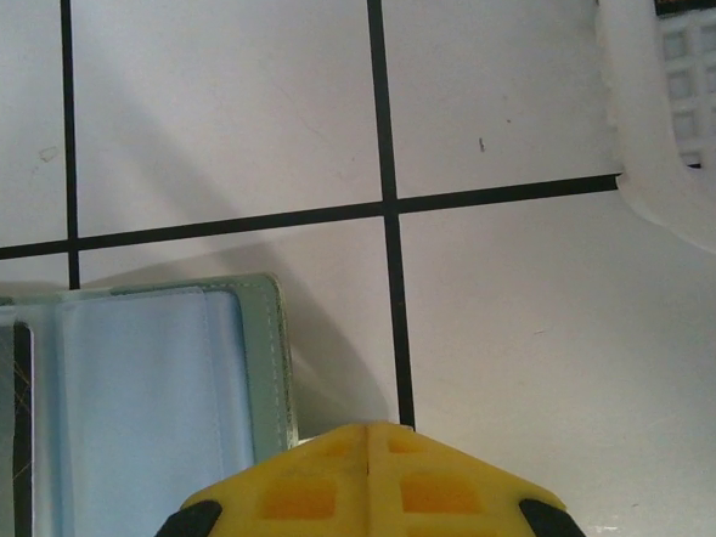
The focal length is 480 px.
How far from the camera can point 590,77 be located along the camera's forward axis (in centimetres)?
11.8

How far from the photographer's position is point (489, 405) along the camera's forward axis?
11.8 centimetres

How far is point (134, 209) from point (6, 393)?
6.4 centimetres

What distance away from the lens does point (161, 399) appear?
0.408 feet

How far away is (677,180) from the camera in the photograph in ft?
0.300

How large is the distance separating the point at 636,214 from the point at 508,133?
3.6 centimetres

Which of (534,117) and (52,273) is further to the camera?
(52,273)

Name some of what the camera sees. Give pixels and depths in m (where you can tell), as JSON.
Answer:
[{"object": "counter", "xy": [212, 101], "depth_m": 0.140}, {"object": "clear tray", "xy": [648, 162]}]

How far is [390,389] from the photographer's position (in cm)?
12.4

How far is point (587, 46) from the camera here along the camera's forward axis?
0.389ft

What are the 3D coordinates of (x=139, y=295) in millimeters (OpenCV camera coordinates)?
(-59, 7, 128)

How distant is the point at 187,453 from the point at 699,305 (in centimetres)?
13.0

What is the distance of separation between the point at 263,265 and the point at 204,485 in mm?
59

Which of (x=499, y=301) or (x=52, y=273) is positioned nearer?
(x=499, y=301)

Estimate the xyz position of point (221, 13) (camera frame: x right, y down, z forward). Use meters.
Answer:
(-0.040, -0.075, 0.141)

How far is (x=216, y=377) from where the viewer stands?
0.122 meters

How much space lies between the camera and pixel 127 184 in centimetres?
14.5
